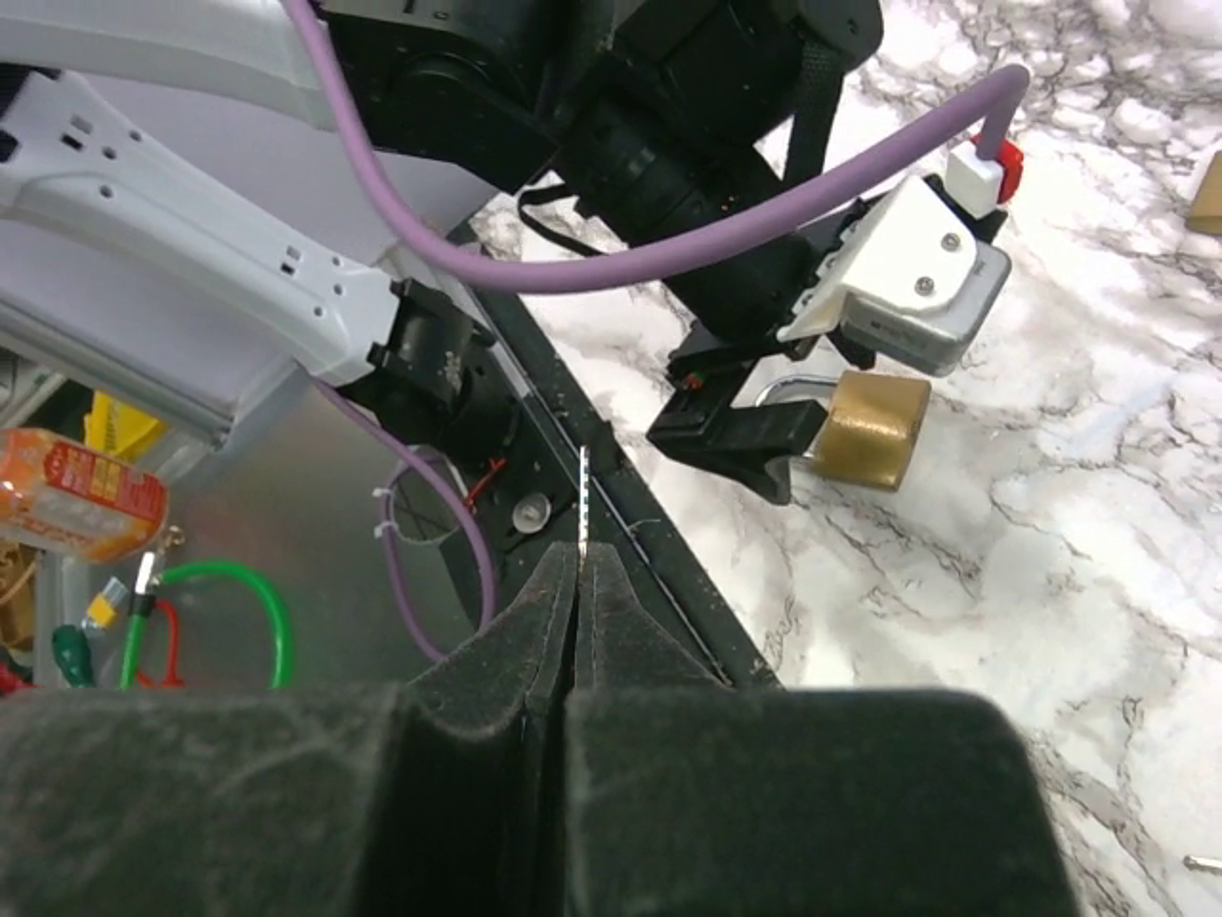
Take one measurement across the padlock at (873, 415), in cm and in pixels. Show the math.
Actual size ≈ 6.6 cm
Edge pixels: (851, 485), (886, 378)
Size in pixels = sqrt((886 - 851)^2 + (485 - 378)^2) = 113 px
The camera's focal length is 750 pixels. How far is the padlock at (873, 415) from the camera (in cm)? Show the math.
Distance = focal length * actual size / size in pixels = 750 * 6.6 / 113 = 43.8 cm
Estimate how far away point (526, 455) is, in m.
0.55
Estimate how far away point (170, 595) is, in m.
0.69
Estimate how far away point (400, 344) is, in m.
0.45
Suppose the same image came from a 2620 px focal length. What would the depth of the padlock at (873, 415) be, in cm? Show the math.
Distance = focal length * actual size / size in pixels = 2620 * 6.6 / 113 = 153.0 cm
